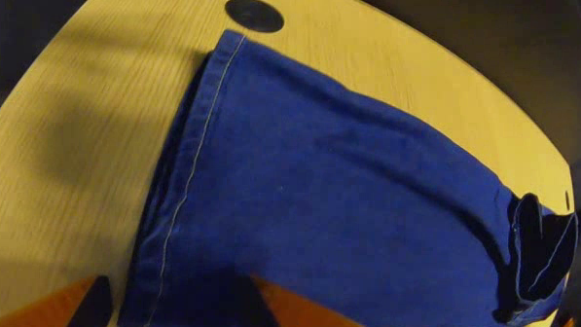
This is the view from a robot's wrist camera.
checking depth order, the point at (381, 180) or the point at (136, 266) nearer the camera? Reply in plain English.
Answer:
Looking at the point at (381, 180) and the point at (136, 266), the camera sits closer to the point at (136, 266).
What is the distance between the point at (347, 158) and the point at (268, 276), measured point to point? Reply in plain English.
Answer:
The real-world distance between the point at (347, 158) and the point at (268, 276) is approximately 104 mm.
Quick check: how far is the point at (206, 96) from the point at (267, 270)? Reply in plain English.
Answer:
The 3D distance between the point at (206, 96) and the point at (267, 270) comes to 123 mm.
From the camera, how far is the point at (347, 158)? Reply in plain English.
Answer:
Seen from the camera, the point at (347, 158) lies at a depth of 220 mm.
